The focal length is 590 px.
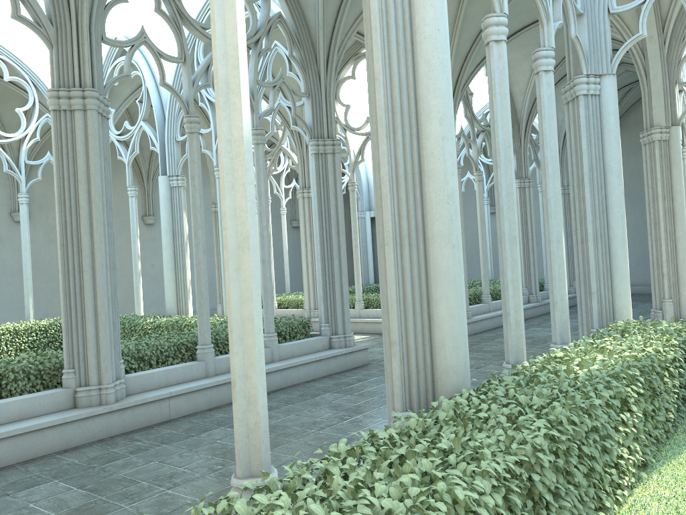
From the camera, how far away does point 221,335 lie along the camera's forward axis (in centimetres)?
913

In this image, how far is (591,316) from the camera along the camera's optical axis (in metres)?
7.68

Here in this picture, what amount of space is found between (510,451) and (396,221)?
1.74 metres

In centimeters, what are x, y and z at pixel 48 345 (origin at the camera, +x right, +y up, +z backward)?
(-700, -209, -1413)

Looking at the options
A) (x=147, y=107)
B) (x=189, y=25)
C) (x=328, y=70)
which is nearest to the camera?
(x=189, y=25)

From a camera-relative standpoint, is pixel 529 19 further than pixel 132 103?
No

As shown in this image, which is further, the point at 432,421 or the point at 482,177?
the point at 482,177

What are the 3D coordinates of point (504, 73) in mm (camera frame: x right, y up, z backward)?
(1512, 1718, -5551)

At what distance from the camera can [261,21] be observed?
32.2ft

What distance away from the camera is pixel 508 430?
3.10 m

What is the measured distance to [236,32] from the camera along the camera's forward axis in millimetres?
2941

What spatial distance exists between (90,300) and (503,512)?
576 cm

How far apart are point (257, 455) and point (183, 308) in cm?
1096

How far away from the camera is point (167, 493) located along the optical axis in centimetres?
497

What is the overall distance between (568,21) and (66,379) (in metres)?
7.41

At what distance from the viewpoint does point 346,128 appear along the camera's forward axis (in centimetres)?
1628

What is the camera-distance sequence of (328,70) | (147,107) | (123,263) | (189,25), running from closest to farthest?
(189,25) < (328,70) < (147,107) < (123,263)

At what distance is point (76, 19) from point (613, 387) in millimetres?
6956

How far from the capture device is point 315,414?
734 centimetres

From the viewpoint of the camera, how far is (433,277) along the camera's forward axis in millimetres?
4053

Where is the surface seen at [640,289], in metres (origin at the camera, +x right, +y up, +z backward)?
(11.64, -1.24, -23.22)

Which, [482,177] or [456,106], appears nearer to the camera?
[456,106]

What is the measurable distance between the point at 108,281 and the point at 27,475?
2329 millimetres
